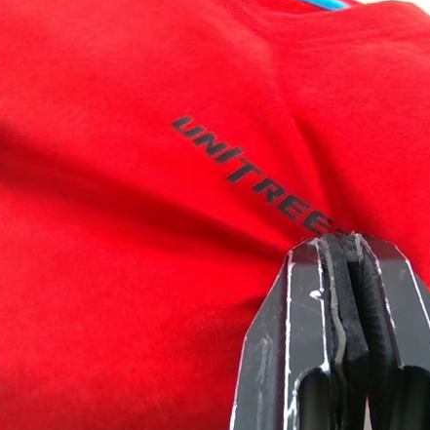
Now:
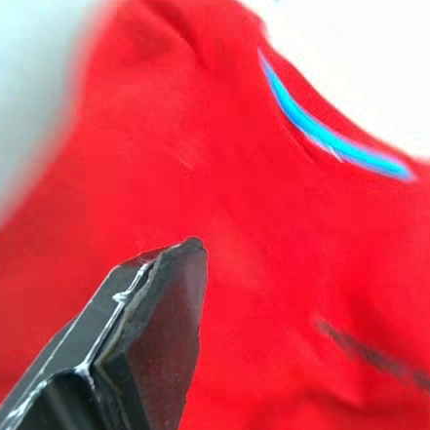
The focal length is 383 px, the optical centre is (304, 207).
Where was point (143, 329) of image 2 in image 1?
on the gripper
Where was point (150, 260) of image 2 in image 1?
on the gripper
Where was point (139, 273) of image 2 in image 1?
on the gripper
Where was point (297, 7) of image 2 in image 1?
out of view
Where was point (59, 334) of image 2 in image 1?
on the gripper
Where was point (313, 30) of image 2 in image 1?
out of view
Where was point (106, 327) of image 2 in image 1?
on the gripper
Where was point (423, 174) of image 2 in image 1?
out of view
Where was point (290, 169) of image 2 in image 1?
out of view
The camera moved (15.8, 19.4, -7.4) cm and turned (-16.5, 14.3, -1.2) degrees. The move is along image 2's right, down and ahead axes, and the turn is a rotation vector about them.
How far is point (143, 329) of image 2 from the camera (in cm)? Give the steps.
Match in image 1: it moves with the camera, so can't triangulate
Estimated depth ≈ 6.2 cm
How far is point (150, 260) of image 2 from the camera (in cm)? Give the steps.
Match in image 1: it moves with the camera, so can't triangulate
Estimated depth ≈ 7.7 cm
